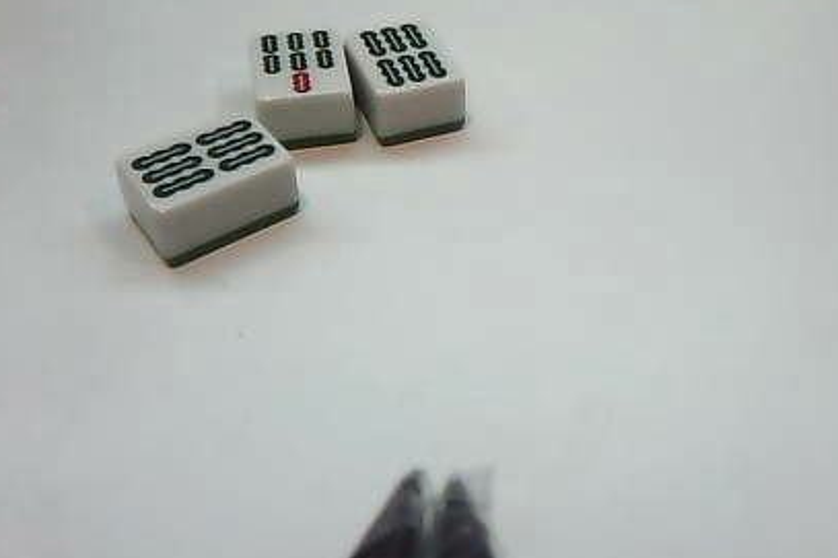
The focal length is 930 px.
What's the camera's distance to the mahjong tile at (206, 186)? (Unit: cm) 27.1 centimetres
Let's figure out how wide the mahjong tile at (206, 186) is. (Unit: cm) 4.8 centimetres
